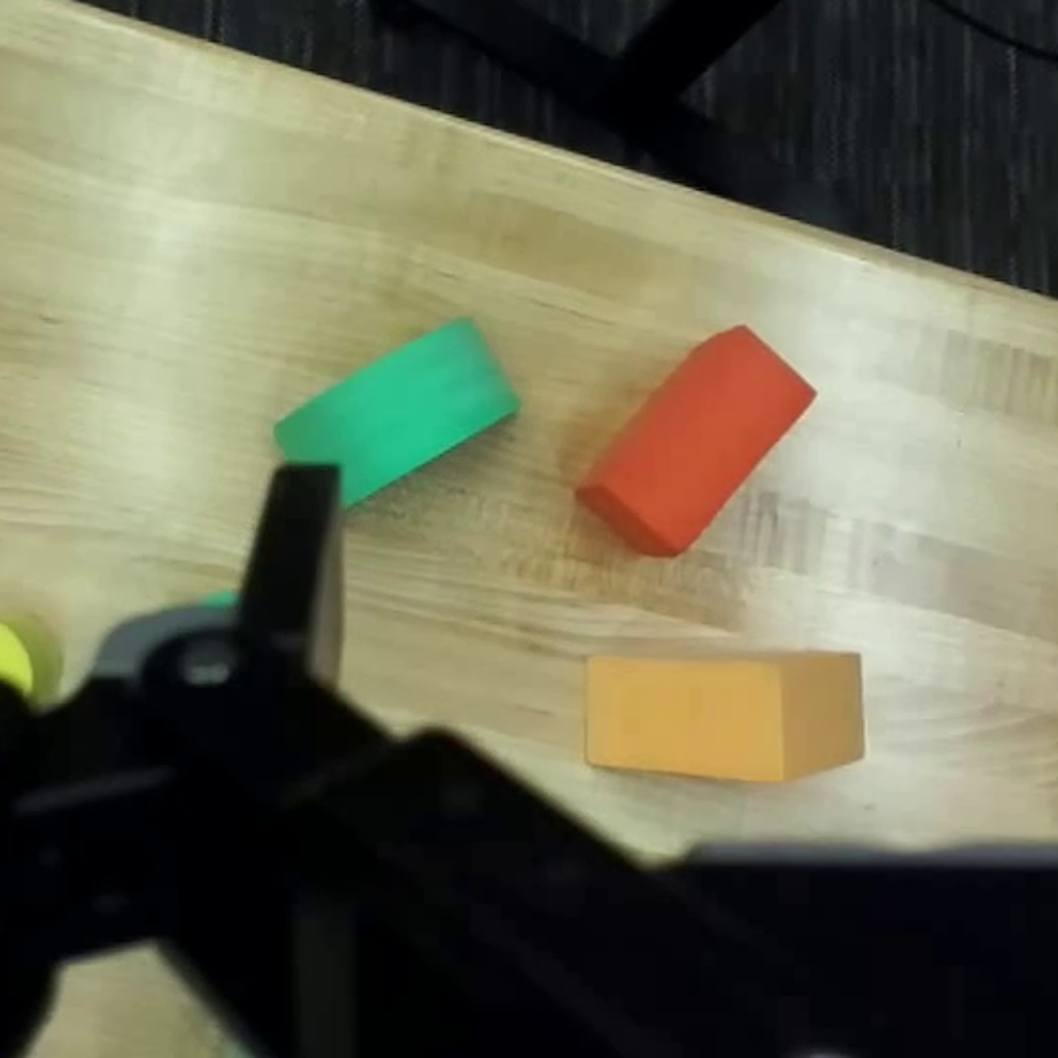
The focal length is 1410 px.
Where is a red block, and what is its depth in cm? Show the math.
Position in the image: (700, 444)
Opposite edges: (644, 400), (742, 483)
Apparent size = sqrt((742 - 644)^2 + (483 - 400)^2) = 128 px
Physical size ≈ 4.4 cm
Depth = focal length * physical size / apparent size = 1410 * 4.4 / 128 = 48.5 cm
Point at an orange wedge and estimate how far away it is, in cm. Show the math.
Position in the image: (721, 717)
Opposite edges: (584, 717), (864, 717)
Apparent size = 864 - 584 = 280 px
Physical size ≈ 9.9 cm
Depth = focal length * physical size / apparent size = 1410 * 9.9 / 280 = 49.9 cm
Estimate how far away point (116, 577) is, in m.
0.47
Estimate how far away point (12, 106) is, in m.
0.48
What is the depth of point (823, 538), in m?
0.52
